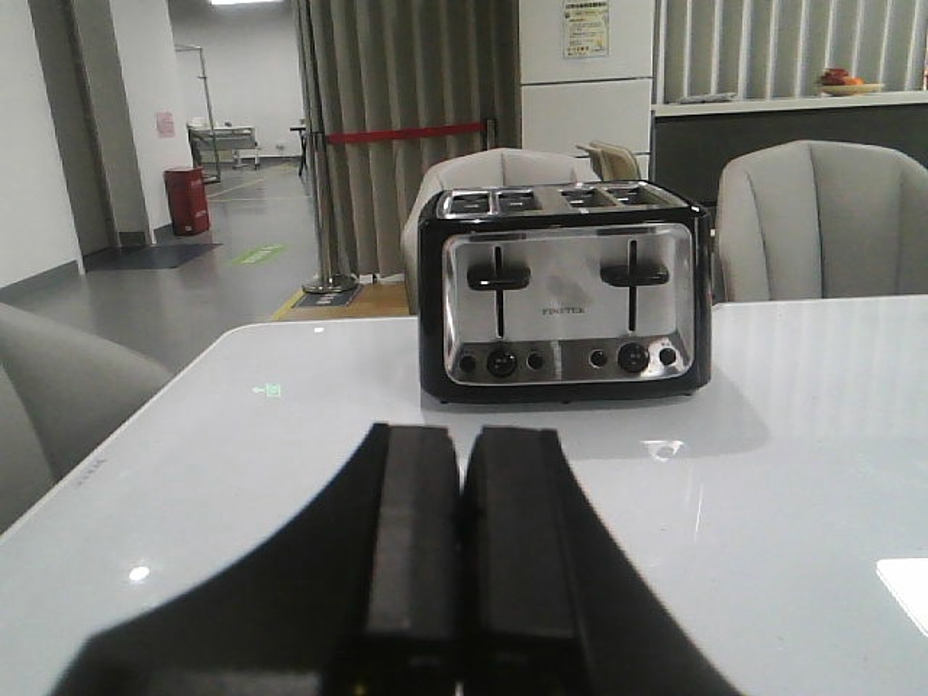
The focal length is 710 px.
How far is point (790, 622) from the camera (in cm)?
37.4
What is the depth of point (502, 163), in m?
1.612
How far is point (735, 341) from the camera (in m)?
0.803
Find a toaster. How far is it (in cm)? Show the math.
Pixel: (566, 290)
Edges: (419, 295), (709, 288)
Apparent size = √((709 - 419)² + (295 - 288)²) = 290 px
Actual size ≈ 25.3 cm
Depth = focal length · actual size / apparent size = 710 · 25.3 / 290 = 61.9 cm
